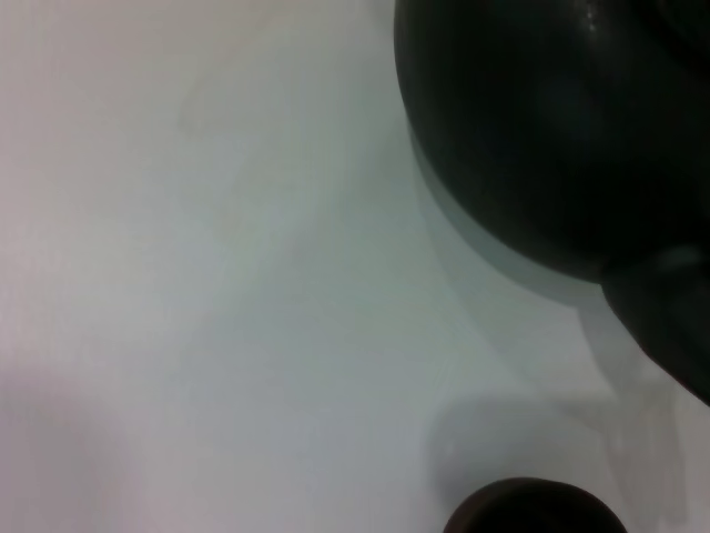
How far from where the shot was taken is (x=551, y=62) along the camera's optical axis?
0.137 metres

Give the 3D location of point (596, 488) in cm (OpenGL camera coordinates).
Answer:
(7.2, -6.8, -21.0)

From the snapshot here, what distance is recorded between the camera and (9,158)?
19.4cm

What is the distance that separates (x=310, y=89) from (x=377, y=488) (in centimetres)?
12.5

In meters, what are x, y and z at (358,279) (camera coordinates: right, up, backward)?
(-0.001, -0.003, -0.207)

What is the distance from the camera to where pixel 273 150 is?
0.687 feet

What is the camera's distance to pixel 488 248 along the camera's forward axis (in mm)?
216

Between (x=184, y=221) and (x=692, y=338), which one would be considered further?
(x=184, y=221)

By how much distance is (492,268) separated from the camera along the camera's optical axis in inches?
8.49

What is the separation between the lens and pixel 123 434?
187mm

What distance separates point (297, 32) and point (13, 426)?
14.4 cm

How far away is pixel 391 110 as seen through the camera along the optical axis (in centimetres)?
21.9

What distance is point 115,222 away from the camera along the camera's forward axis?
197 millimetres

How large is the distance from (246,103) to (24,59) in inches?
2.57

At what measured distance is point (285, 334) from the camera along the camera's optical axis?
20.0 centimetres

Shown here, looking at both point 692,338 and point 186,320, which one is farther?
point 186,320

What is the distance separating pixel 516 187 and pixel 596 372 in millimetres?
90

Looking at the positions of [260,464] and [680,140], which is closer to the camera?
[680,140]

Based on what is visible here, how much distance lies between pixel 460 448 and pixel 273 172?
0.102 meters

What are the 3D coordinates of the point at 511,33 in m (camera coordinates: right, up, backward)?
(0.031, 0.048, -0.139)

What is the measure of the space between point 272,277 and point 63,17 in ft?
0.330
